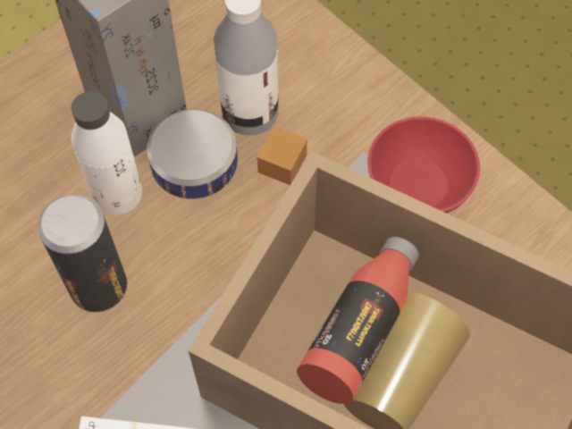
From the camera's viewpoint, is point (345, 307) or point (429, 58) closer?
point (345, 307)

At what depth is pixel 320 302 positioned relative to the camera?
884 mm

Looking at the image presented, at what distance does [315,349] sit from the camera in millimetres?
741

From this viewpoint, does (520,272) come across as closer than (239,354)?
Yes

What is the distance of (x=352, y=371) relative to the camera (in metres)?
0.732

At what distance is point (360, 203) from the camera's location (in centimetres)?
82.7

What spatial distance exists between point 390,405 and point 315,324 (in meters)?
0.128

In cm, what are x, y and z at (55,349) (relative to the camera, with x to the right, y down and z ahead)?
(-20.4, 12.0, 86.9)

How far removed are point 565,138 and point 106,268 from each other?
4.647ft

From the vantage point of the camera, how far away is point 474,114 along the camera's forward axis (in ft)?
6.715

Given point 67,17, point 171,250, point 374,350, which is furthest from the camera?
point 171,250

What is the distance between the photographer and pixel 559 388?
0.847m

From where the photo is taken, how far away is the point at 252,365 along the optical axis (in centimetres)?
85.7

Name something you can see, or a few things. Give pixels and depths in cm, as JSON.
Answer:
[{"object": "bottle", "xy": [247, 68], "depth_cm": 87.1}, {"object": "can", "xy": [192, 154], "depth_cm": 92.1}]

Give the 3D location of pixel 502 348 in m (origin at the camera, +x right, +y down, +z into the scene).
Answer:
(0.191, 0.118, 0.863)

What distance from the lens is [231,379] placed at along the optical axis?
2.447ft

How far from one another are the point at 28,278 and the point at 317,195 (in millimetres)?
280

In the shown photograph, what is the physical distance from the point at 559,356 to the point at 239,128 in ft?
1.208
